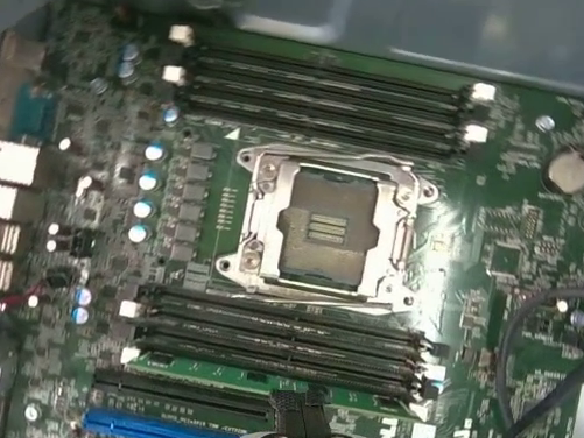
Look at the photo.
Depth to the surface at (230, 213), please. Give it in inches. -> 9.3 in
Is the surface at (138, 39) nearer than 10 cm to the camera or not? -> no
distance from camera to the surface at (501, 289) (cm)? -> 23.7 cm
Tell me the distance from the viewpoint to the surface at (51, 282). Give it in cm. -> 21.5 cm
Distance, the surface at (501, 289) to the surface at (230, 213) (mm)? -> 145 mm
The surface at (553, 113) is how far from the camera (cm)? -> 24.5 cm
